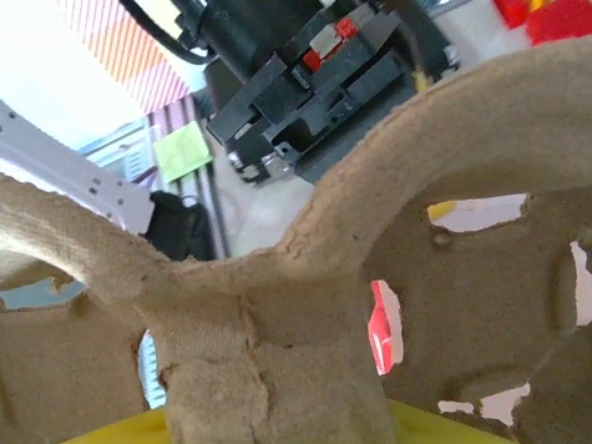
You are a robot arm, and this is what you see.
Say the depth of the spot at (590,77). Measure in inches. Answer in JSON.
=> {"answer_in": 2.6}
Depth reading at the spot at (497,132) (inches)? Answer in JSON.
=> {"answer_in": 2.7}
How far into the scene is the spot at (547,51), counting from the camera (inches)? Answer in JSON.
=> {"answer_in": 2.6}
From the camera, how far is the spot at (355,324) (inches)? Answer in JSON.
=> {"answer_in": 2.6}
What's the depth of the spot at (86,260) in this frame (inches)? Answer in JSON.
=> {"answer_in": 2.6}
